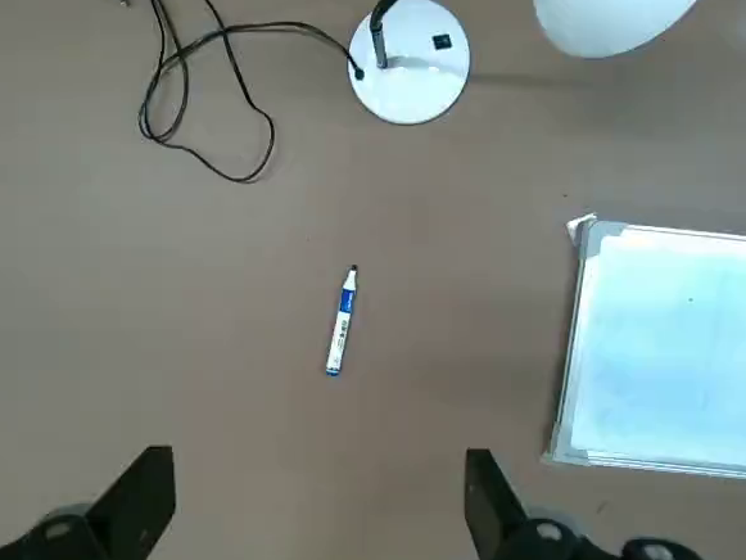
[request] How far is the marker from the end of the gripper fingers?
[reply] Something like 449mm.
